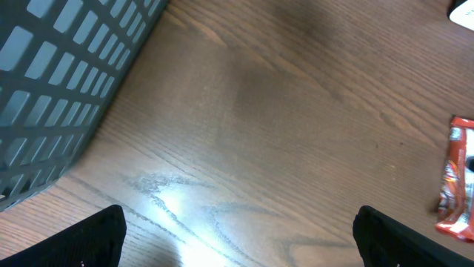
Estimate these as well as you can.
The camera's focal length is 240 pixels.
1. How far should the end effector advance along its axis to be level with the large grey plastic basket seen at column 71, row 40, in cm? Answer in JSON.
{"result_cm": 11.8}
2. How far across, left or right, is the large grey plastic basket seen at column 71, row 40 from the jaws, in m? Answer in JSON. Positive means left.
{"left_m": 0.123}
